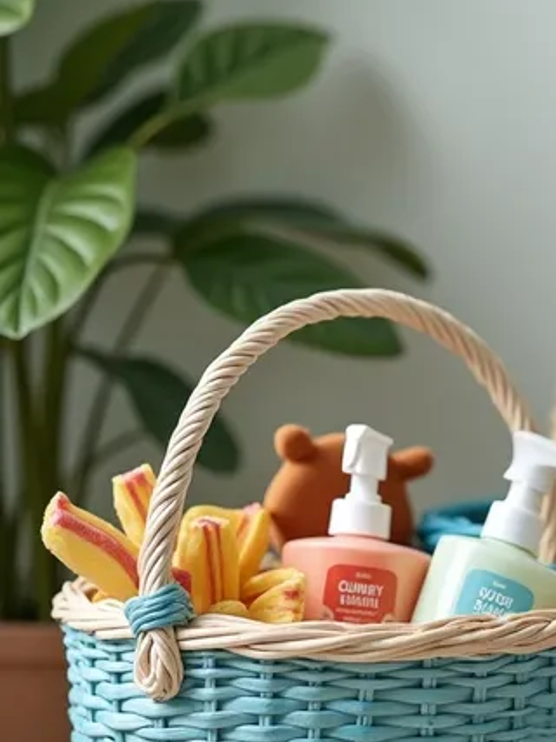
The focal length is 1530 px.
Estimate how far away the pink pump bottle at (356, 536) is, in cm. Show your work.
Edge pixels: (355, 425), (355, 624)
Actual size ≈ 12.9 cm
Size in pixels = 624 - 425 = 199 px
Depth = focal length · actual size / size in pixels = 1530 · 12.9 / 199 = 99.2 cm
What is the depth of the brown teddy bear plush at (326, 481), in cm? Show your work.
Edge pixels: (277, 469), (432, 469)
Actual size ≈ 11.4 cm
Size in pixels = 432 - 277 = 155 px
Depth = focal length · actual size / size in pixels = 1530 · 11.4 / 155 = 112.5 cm
